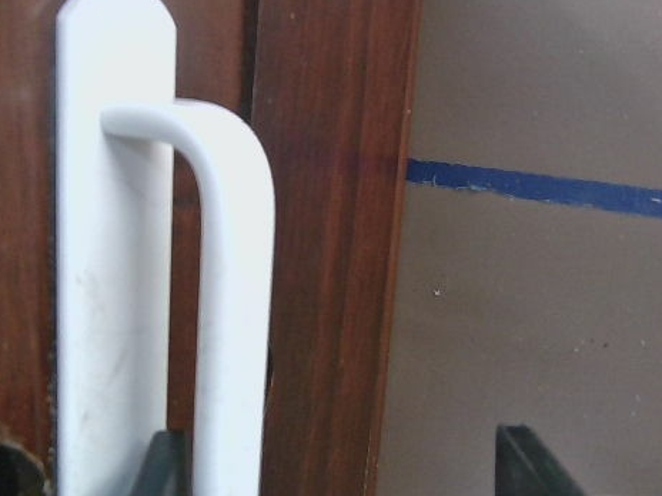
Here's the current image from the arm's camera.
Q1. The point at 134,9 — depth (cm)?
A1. Approximately 11.7 cm.

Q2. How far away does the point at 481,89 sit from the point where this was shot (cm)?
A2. Approximately 25.1 cm.

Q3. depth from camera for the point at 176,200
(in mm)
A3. Approximately 141 mm.

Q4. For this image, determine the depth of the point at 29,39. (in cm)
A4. Approximately 10.4 cm.

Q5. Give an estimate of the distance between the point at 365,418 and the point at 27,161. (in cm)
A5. Approximately 19.7 cm.

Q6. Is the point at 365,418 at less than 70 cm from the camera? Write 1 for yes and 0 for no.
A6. 1

